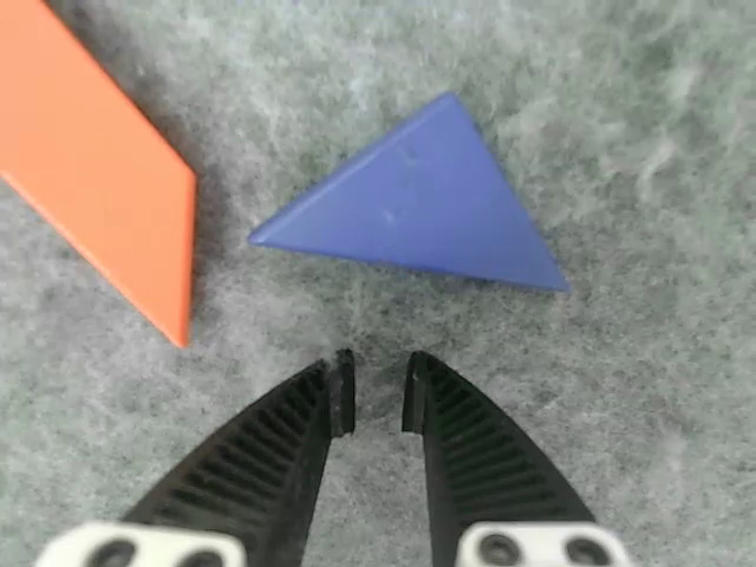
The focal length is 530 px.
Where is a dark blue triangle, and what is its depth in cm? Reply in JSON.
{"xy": [414, 206], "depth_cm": 10.1}
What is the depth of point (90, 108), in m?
0.095
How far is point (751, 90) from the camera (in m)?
0.112
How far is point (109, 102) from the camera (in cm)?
9.6
